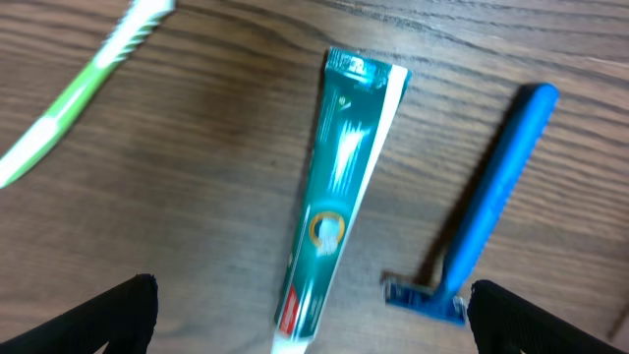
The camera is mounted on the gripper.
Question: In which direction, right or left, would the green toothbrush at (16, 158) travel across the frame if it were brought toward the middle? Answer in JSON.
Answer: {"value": "right"}

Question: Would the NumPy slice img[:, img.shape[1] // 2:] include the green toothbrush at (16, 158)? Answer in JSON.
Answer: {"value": "no"}

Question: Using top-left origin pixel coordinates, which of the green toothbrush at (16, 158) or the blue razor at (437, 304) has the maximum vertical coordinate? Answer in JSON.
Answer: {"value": "the blue razor"}

